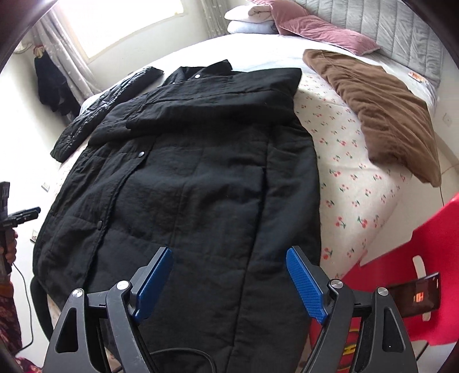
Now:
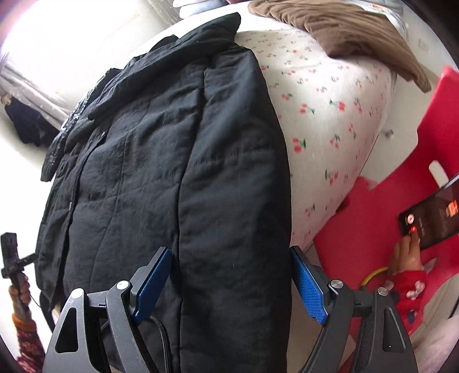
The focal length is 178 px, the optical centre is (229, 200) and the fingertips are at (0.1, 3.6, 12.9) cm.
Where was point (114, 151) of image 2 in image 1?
[166, 197]
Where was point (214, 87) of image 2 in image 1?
[277, 176]
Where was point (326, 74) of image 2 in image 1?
[362, 185]
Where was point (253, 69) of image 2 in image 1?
[314, 173]
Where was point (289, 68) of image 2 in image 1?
[337, 167]
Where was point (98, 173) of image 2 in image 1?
[142, 209]
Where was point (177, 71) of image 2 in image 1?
[237, 127]
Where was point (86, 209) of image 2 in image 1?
[126, 242]
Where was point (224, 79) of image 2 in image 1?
[287, 170]
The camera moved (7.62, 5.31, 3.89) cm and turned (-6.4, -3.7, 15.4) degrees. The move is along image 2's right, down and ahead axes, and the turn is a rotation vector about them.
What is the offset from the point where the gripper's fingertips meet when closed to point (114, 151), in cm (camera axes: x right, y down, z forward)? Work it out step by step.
Match in image 1: (166, 197)
Lens distortion: too large to triangulate
Estimated depth ≈ 17.9 cm
Right of the camera ≈ -14.3 cm
Down from the camera ≈ -6.1 cm
From the fingertips = (right, down, depth) − fingertips = (-14.3, -6.1, 17.9) − (0.1, 3.6, 12.9) = (-14.4, -9.7, 5.0) cm
If I closed now, would that point be between the fingertips? no
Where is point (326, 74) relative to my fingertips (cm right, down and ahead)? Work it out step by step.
Match in image 1: (362, 185)
Lens distortion: too large to triangulate
Estimated depth ≈ 14.8 cm
Right of the camera ≈ 11.5 cm
Down from the camera ≈ -15.1 cm
From the fingertips = (right, down, depth) − fingertips = (11.5, -15.1, 14.8) − (0.1, 3.6, 12.9) = (11.4, -18.7, 1.9) cm
If I closed now, would that point be between the fingertips? no
